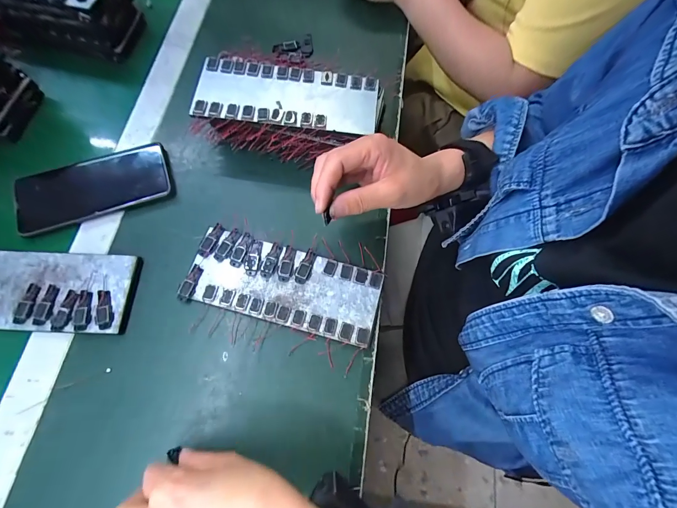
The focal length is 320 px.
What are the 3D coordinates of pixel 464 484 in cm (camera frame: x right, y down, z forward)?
(35.3, 64.7, 89.5)

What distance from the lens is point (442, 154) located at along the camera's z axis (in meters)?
0.328

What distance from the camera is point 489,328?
27.6 centimetres

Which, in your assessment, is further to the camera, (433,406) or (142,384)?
(433,406)

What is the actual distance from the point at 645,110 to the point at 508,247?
4.68 inches

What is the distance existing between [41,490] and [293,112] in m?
0.419

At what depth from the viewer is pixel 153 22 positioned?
46.1cm

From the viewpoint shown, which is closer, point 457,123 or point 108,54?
point 108,54

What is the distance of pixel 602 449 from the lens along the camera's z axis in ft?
0.577

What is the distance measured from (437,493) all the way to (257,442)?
0.853m

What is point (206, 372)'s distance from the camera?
12.43 inches

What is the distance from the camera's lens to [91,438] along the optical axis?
293 millimetres

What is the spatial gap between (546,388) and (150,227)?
39.9 centimetres

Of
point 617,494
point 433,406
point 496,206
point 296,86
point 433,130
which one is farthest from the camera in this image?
point 433,130

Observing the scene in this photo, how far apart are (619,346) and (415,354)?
300mm

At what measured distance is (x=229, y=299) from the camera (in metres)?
0.329

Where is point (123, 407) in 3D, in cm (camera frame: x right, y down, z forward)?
(-20.5, 14.6, 30.4)

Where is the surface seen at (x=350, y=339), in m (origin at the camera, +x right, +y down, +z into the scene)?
(0.012, 0.087, 0.324)

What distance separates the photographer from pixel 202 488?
205 mm

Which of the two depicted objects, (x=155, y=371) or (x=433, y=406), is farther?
(x=433, y=406)

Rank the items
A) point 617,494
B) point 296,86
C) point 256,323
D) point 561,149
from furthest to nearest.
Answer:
point 296,86 > point 256,323 > point 561,149 > point 617,494

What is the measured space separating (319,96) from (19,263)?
36.4 cm

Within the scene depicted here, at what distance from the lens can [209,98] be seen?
1.139ft
